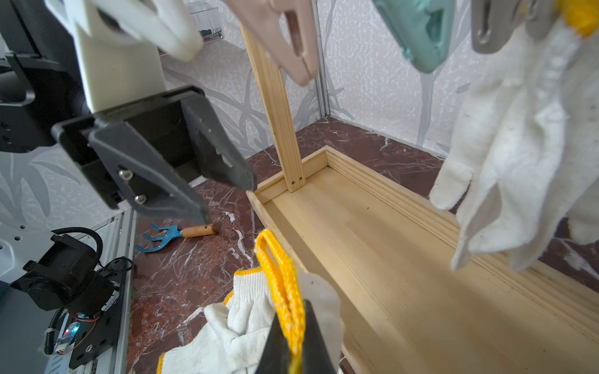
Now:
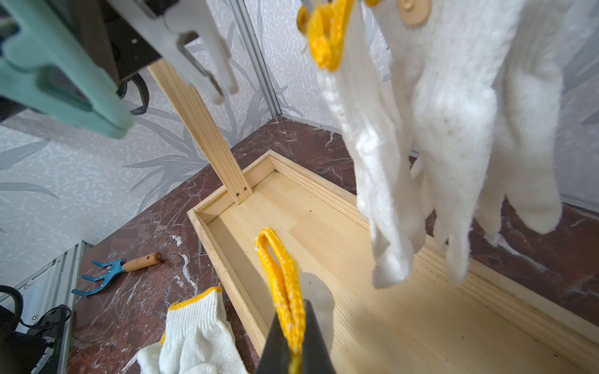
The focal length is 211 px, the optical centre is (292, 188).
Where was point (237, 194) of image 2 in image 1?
[292, 182]
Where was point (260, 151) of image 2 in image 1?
[311, 147]
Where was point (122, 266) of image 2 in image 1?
[179, 232]
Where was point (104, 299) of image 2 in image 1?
[162, 258]
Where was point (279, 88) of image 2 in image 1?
[334, 89]
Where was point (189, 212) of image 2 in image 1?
[248, 192]
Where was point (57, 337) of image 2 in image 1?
[121, 283]
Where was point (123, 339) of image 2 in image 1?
[182, 295]
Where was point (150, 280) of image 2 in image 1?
[205, 248]
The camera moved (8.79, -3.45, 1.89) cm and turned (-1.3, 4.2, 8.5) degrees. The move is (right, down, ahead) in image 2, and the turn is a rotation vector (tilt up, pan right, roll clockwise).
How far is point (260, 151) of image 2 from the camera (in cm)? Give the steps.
In image 1: (311, 147)
Lens distortion: small
Without the rotation = (311, 147) rotated by (1.3, -4.2, -8.5) degrees = (289, 141)
Disparity in x = 289 - 260 = 29 px
Pixels from centre = 289 - 292 = -3 px
Depth = (focal length · move right - pixels from centre · move ahead) / disparity = (211 · 8.79 - (-3) · 1.89) / 29 = (1854.69 - (-5.67)) / 29 = 1860.36 / 29 = 64.2 cm
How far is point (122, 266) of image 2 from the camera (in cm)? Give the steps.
In image 1: (179, 232)
Lens distortion: small
Without the rotation = (179, 232) rotated by (1.3, -4.2, -8.5) degrees = (167, 247)
Disparity in x = 167 - 122 = 45 px
Pixels from centre = 167 - 292 = -125 px
Depth = (focal length · move right - pixels from centre · move ahead) / disparity = (211 · 8.79 - (-125) · 1.89) / 45 = (1854.69 - (-236.25)) / 45 = 2090.94 / 45 = 46.5 cm
